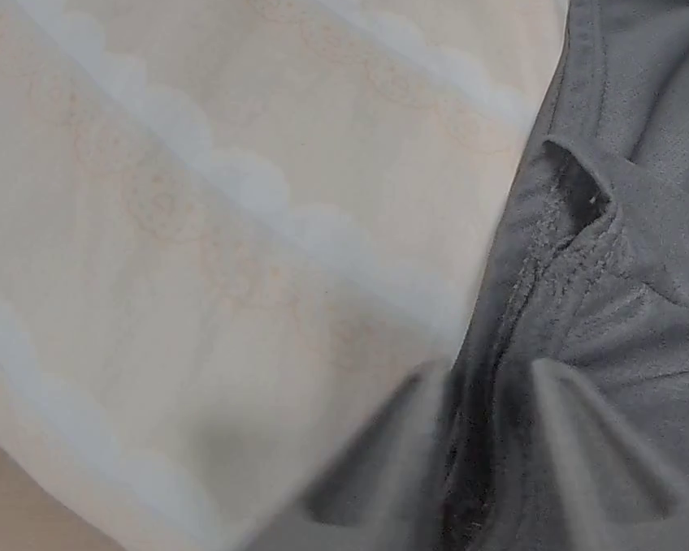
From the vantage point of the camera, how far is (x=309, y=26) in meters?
0.136

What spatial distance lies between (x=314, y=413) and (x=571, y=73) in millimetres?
141

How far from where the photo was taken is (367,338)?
0.114m

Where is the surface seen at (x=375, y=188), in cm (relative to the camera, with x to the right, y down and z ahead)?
(0.9, -2.5, 12.4)

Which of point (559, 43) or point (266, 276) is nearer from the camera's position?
point (266, 276)

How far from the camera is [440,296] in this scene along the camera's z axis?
11.8 centimetres

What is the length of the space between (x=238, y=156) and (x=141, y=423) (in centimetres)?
7.5

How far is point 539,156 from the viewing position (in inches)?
4.95

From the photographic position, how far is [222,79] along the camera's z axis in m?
0.128

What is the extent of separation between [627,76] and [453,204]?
98 mm

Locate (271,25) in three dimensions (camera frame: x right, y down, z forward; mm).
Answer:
(-30, -84, 135)

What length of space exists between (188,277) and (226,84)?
0.197 feet

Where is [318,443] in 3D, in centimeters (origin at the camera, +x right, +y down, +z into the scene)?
(-0.8, 4.1, 10.8)

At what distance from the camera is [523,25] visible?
142 millimetres

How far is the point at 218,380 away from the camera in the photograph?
0.361ft

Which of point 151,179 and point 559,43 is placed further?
point 559,43

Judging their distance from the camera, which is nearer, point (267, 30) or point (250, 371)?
point (250, 371)

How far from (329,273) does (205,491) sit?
0.207 feet

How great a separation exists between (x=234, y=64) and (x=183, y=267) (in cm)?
6.6

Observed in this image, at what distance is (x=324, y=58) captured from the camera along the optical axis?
0.437 feet

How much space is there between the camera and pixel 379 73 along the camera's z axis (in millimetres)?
133
